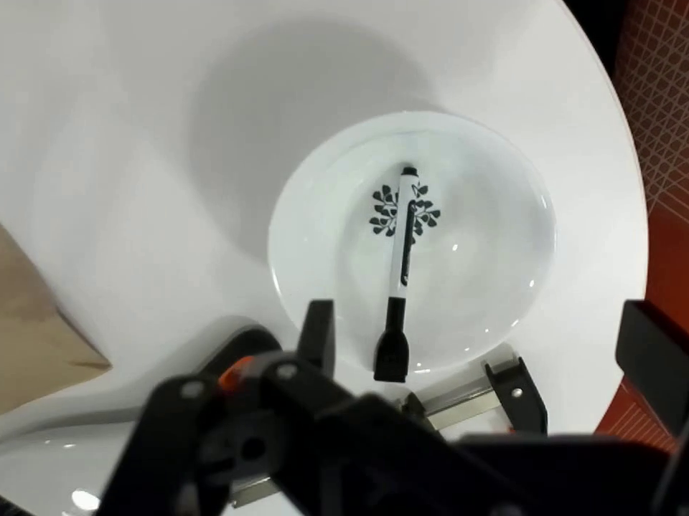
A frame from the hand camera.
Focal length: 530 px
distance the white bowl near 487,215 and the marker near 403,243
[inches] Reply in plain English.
The distance separating the white bowl near 487,215 and the marker near 403,243 is roughly 2.1 in.
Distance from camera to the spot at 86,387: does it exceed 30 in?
no
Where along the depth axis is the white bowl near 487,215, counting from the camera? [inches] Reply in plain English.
The z-distance from the camera to the white bowl near 487,215 is 11.8 in.
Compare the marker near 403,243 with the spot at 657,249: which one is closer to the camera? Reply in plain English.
Looking at the marker near 403,243 and the spot at 657,249, the camera sits closer to the marker near 403,243.
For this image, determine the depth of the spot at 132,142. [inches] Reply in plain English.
Along the camera's viewing axis, the spot at 132,142 is 11.9 in out.
